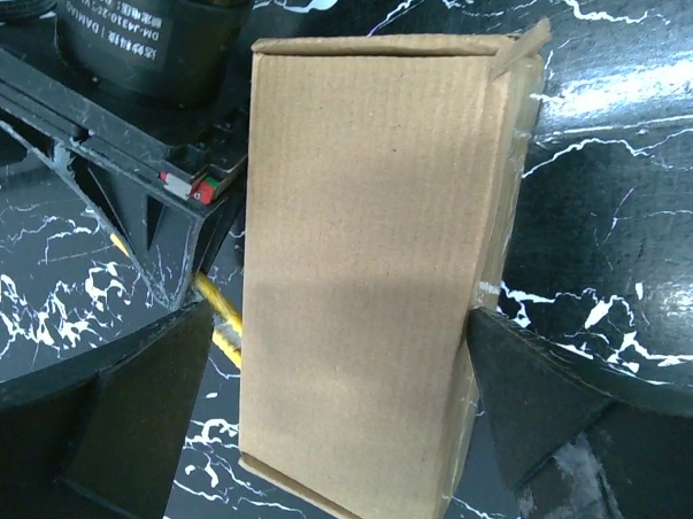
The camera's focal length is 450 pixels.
The distance between the lens and the point at 254,75 is 0.16 meters.
The depth of the point at 338,346 minus the depth of the point at 605,463 comes out to 0.09 meters.
The estimated depth of the point at 608,334 from the camera is 0.17 meters.
The distance from the camera to the point at 461,479 comes out to 0.22 meters.
From the viewpoint of this photo, the point at 491,322 is 0.13 meters away.
